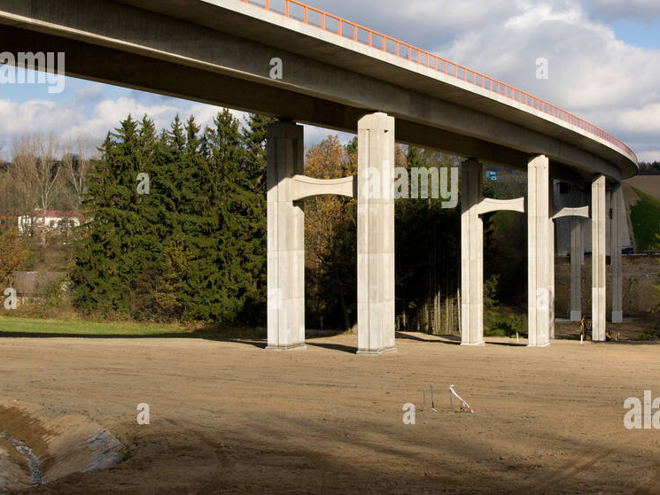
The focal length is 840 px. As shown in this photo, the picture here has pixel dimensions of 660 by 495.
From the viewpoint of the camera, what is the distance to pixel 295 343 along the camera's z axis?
3583 cm

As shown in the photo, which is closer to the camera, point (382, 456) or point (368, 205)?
point (382, 456)

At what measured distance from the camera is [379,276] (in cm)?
3325

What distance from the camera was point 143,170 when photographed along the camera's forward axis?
62972mm

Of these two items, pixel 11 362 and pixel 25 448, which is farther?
pixel 11 362

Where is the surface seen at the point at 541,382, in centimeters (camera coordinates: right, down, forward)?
(652, 415, 2541)

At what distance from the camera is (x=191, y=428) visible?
17.0 m

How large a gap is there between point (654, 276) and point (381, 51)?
2059 inches

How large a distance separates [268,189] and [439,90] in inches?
325

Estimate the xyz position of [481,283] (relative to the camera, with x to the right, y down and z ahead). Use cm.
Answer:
(795, 190, 4344)

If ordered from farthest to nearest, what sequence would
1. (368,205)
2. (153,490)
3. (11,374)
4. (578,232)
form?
(578,232) > (368,205) > (11,374) > (153,490)

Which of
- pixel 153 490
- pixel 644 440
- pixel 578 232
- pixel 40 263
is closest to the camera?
pixel 153 490

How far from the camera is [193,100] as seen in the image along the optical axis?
30.5 metres

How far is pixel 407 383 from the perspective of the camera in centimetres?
2452

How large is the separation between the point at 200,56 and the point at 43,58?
457 cm

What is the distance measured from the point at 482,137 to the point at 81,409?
25.5 metres

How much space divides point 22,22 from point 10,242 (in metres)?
47.7

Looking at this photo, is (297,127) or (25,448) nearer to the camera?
(25,448)

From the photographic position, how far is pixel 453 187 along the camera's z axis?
213ft

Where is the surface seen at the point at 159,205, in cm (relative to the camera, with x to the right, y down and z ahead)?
(-1213, -302, 6164)

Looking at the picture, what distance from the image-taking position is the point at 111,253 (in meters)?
62.2

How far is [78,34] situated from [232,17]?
4592 mm

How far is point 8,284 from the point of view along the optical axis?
6609 centimetres
